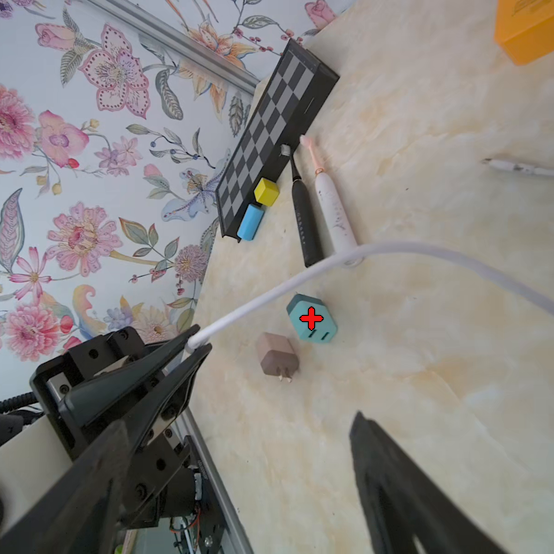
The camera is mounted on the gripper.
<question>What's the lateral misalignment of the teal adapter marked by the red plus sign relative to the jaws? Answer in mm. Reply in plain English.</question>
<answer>Seen from the wrist camera, the teal adapter marked by the red plus sign is offset from the fingertips by 70 millimetres right.</answer>
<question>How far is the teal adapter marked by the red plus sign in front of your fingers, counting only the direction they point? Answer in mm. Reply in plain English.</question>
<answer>The along-axis distance from the fingertips to the teal adapter marked by the red plus sign works out to 206 millimetres.</answer>
